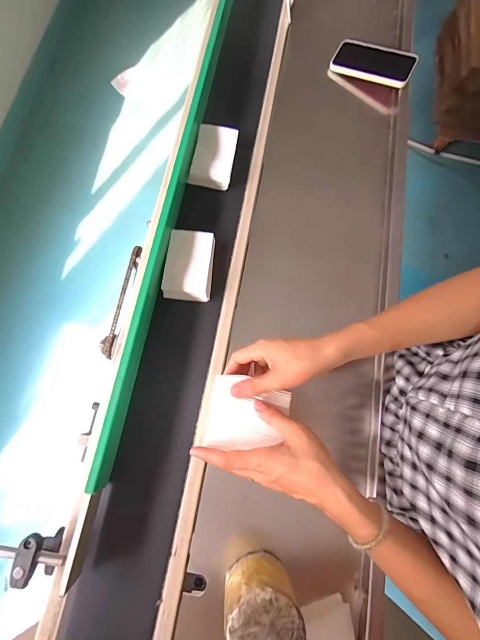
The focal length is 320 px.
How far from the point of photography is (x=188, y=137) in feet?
1.847

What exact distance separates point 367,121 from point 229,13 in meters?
0.376

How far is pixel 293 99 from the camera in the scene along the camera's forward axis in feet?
2.075

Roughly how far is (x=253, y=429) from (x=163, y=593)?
0.800 feet

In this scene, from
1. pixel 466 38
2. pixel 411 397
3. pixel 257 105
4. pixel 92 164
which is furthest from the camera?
pixel 92 164

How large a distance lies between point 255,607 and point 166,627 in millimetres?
148

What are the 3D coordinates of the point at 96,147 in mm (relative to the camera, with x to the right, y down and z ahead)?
(-1052, -1267, 2379)

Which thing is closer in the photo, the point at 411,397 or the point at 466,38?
the point at 411,397

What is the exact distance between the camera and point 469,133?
154.3 cm

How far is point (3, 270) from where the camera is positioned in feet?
5.209

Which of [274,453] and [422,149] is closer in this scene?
[274,453]

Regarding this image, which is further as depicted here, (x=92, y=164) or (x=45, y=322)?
(x=92, y=164)

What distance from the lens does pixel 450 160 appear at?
169.0cm

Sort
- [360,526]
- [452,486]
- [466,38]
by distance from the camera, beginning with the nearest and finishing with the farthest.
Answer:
[452,486], [360,526], [466,38]

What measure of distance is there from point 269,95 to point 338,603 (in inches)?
32.38

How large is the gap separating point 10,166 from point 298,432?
6.255ft

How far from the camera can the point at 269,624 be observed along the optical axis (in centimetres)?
32.9

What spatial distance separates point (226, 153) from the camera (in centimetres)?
56.4

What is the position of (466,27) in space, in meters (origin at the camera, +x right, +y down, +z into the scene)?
(1.012, -1.306, 1.447)

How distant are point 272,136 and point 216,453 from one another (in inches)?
22.94

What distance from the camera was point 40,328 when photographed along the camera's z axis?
1.653 meters

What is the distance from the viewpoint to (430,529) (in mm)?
305

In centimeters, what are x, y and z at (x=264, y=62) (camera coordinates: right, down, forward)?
(5.4, -57.1, 71.8)
